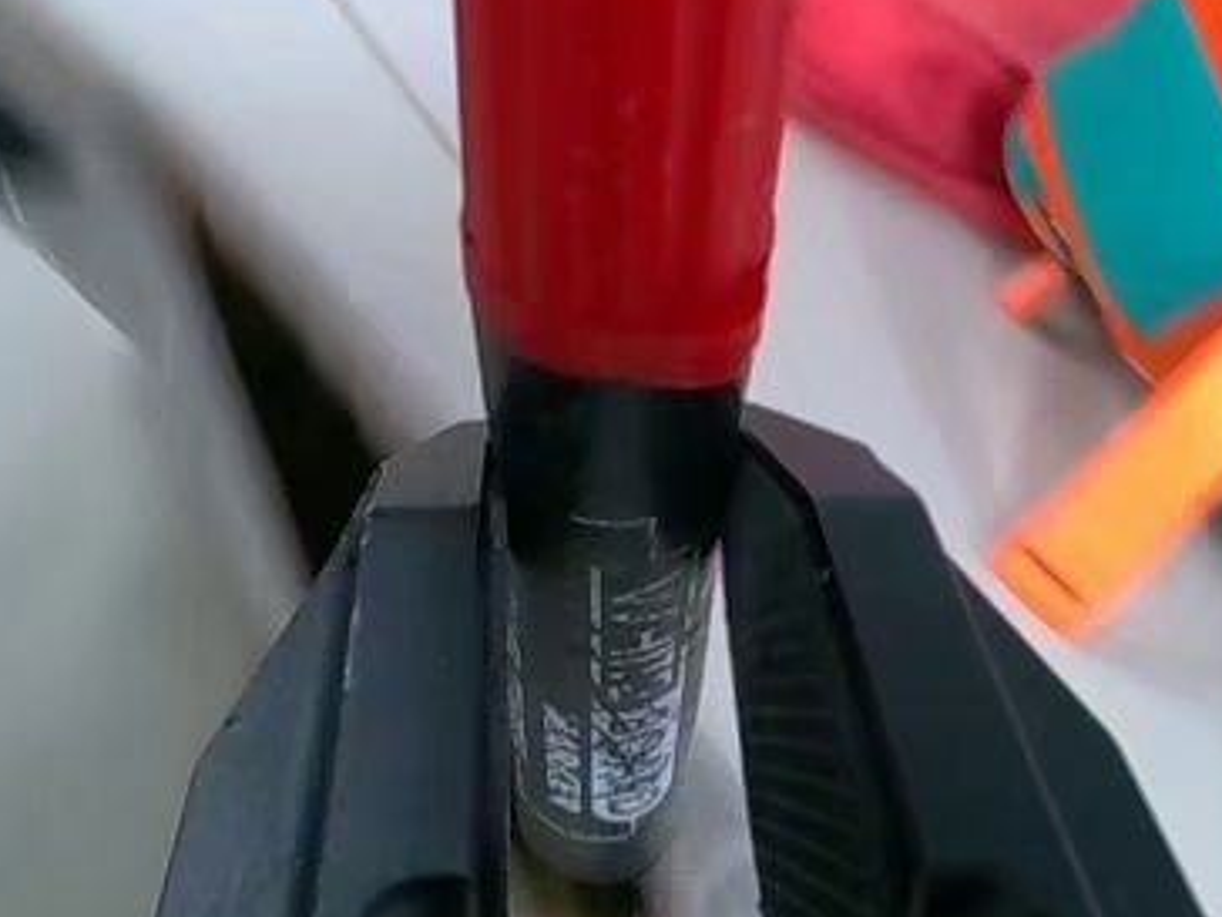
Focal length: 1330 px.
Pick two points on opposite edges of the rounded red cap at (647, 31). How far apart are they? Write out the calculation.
Real size ≈ 1.8 cm
Edges: (459, 11), (786, 47)
Apparent size = √((786 − 459)² + (47 − 11)²) = 329 px
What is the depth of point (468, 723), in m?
0.06
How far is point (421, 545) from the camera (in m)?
0.07
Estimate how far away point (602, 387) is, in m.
0.08
